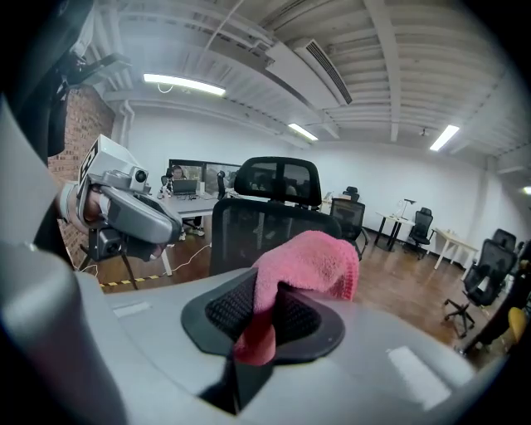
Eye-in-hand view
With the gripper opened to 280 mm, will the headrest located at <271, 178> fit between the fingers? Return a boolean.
true

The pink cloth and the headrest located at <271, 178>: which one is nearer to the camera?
pink cloth

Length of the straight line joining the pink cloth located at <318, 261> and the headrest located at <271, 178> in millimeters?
397

